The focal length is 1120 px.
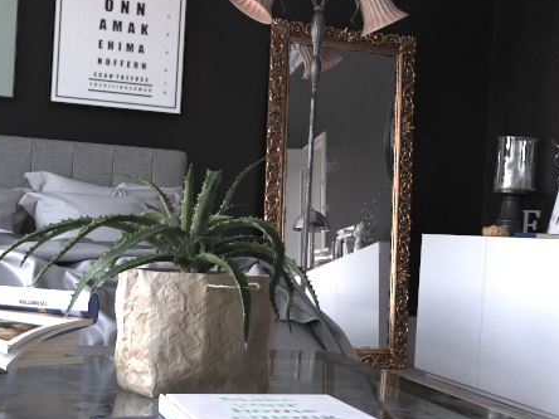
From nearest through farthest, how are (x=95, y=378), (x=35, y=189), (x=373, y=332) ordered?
(x=95, y=378) → (x=35, y=189) → (x=373, y=332)

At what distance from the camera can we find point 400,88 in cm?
737

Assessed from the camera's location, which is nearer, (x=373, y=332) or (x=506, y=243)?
(x=506, y=243)

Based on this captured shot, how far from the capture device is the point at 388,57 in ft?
24.3

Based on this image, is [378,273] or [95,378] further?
[378,273]

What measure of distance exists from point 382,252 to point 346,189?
470mm

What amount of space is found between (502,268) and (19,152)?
2.86 metres

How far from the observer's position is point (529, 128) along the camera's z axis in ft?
23.0

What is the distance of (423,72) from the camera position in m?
7.50

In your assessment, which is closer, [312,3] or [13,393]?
[13,393]

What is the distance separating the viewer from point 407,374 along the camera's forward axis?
6909 mm

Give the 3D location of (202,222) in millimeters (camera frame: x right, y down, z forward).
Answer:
(-117, 20, 1731)

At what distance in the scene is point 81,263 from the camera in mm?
4511

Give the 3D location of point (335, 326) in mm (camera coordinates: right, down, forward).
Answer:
(231, 483, 4594)

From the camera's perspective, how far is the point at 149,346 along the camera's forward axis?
1701mm

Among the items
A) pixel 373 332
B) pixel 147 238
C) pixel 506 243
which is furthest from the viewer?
pixel 373 332

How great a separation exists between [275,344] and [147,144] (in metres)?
2.98

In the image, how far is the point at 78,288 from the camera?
166 centimetres

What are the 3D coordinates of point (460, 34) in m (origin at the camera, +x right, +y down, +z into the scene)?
(1.23, -1.19, 7.58)

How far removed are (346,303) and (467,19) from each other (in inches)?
83.7

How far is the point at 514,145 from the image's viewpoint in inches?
263

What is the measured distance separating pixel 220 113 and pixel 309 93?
22.8 inches

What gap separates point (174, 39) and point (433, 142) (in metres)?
1.84
